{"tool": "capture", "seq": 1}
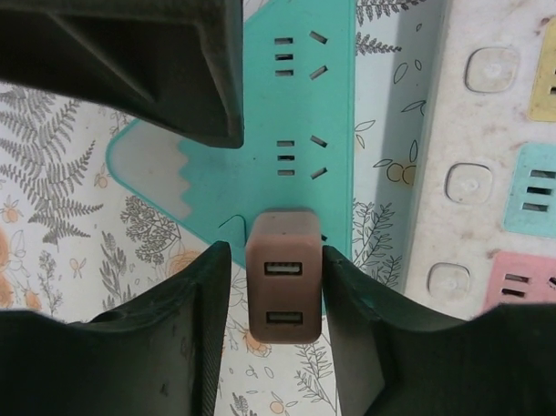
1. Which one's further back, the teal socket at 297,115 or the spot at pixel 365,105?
spot at pixel 365,105
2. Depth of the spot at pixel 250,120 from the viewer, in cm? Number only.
15.4
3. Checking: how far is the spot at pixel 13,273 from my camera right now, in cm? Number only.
29.0
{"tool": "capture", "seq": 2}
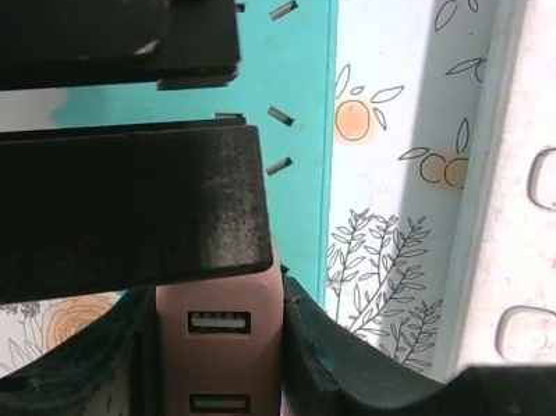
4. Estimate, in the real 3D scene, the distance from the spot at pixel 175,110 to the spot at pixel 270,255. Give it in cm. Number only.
7.8
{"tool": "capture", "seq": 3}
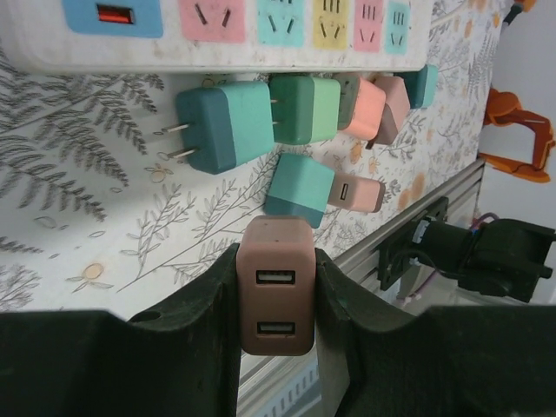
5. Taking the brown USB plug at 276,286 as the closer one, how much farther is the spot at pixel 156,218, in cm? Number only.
7.2
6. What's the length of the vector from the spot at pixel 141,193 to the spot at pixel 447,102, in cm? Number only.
42.2
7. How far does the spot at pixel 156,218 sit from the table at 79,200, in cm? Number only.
4.0
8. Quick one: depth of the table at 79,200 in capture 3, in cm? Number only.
15.3
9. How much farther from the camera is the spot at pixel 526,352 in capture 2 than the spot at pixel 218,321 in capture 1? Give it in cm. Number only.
2.7
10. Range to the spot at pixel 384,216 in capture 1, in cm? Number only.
18.3
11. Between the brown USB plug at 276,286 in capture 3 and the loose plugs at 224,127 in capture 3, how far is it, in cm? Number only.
9.0
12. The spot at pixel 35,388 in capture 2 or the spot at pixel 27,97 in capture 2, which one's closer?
spot at pixel 35,388 in capture 2
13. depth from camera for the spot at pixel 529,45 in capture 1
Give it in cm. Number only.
12.4
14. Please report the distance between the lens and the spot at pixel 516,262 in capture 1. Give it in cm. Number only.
14.0
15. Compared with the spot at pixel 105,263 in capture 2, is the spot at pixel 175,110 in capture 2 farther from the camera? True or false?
true
